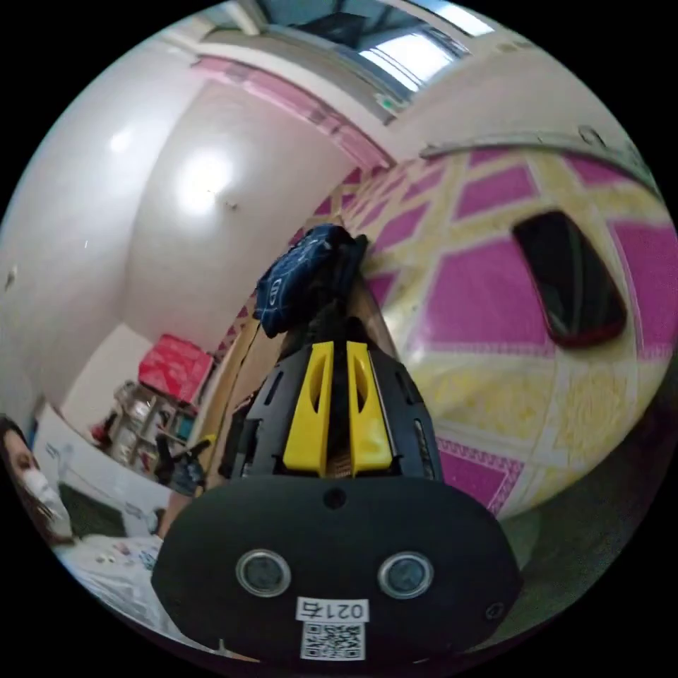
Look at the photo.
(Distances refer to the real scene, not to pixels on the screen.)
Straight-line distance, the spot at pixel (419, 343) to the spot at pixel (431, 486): 0.216m.
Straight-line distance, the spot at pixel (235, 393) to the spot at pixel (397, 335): 0.865m.
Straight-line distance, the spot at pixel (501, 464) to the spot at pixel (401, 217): 0.618m.
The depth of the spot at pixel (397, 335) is 0.284m.
